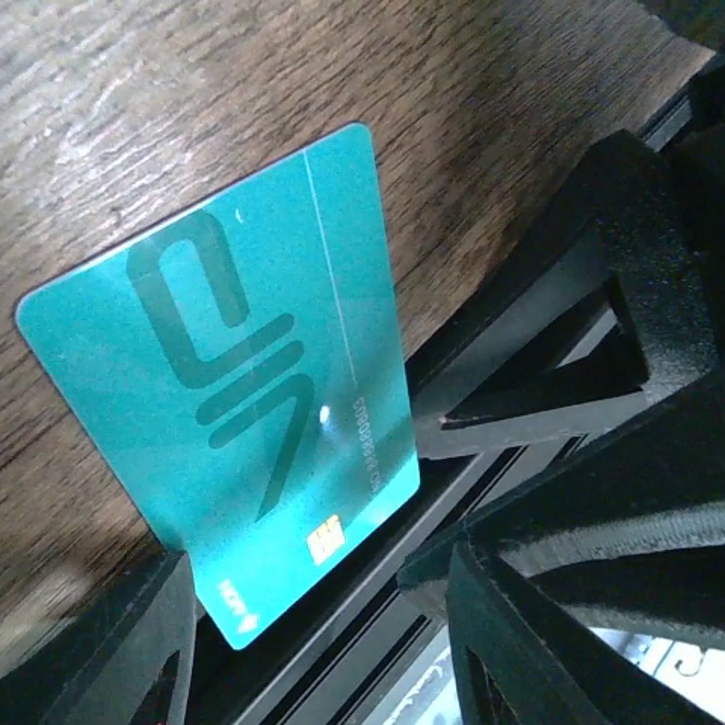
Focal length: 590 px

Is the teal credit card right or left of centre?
left

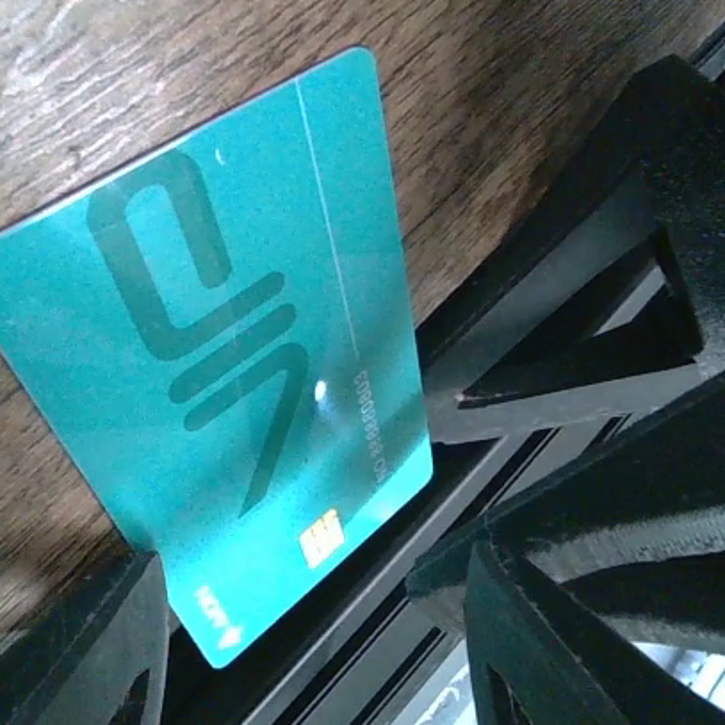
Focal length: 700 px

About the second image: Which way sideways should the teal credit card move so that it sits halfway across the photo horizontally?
right

